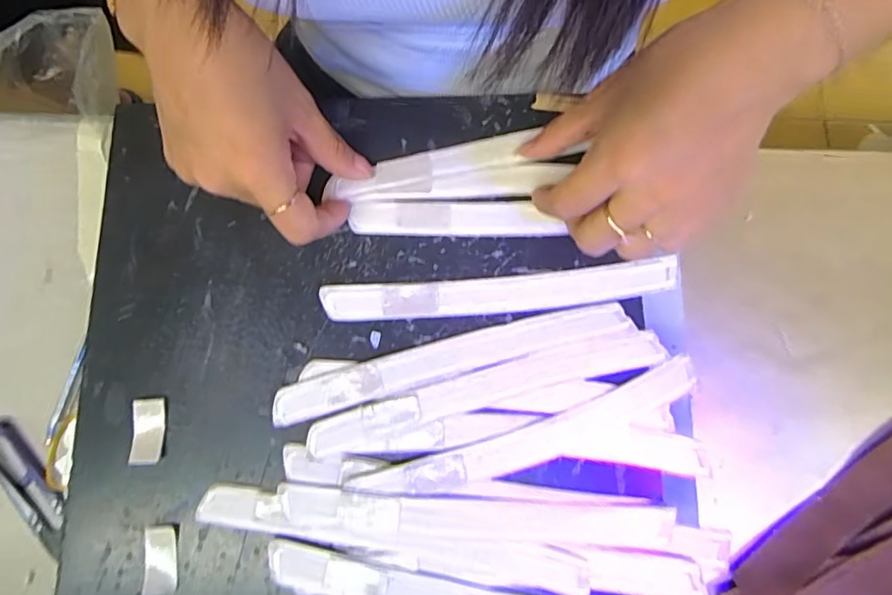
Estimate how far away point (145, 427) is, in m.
0.278
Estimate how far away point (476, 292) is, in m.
0.294
